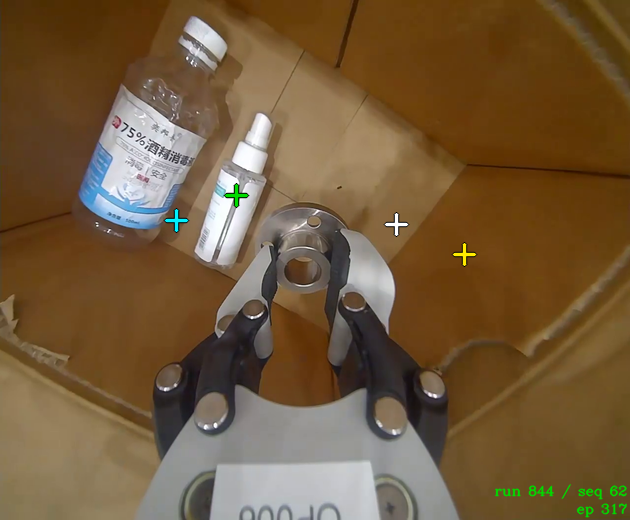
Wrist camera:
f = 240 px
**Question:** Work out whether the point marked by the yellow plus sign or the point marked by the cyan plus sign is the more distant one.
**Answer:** point marked by the cyan plus sign

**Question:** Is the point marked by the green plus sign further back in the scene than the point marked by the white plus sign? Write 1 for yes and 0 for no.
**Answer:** 0

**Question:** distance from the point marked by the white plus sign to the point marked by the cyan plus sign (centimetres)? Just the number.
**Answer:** 22.0

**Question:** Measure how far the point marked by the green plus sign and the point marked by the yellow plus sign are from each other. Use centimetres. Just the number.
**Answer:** 18.0

